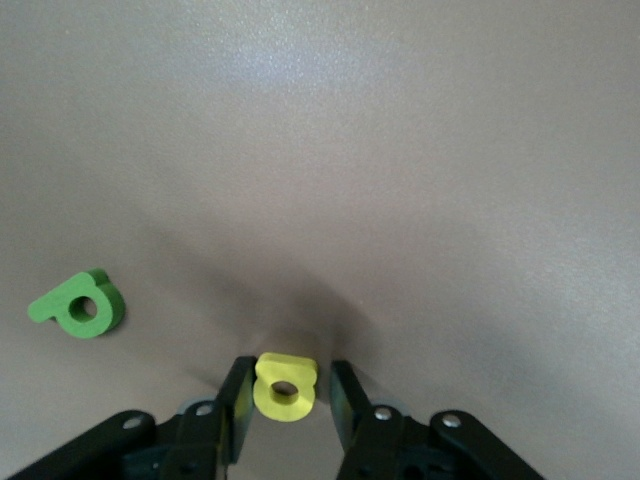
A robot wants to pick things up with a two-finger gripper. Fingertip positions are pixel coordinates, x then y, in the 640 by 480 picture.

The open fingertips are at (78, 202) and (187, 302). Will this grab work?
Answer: No

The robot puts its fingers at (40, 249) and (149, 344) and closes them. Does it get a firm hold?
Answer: Yes

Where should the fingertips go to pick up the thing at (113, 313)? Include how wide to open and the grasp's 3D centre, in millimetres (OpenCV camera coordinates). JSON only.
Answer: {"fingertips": [[49, 259], [117, 356]], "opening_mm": 47, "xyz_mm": [-96, 27, 154]}

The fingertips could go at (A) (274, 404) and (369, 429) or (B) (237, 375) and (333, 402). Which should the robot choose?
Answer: B

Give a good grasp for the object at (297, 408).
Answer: [[234, 380], [344, 387]]

